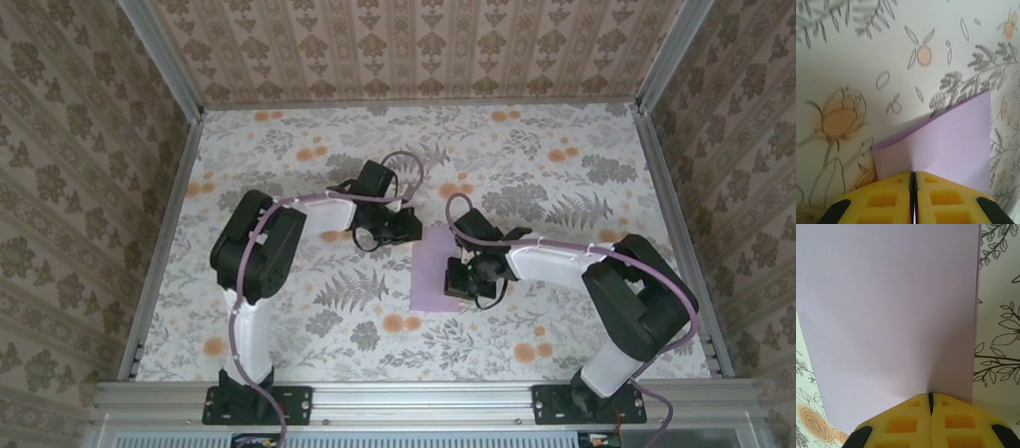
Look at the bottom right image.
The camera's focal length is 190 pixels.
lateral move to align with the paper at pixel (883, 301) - left by 2.1 centimetres
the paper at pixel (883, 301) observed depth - 8.2 centimetres
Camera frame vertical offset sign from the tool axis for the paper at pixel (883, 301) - up
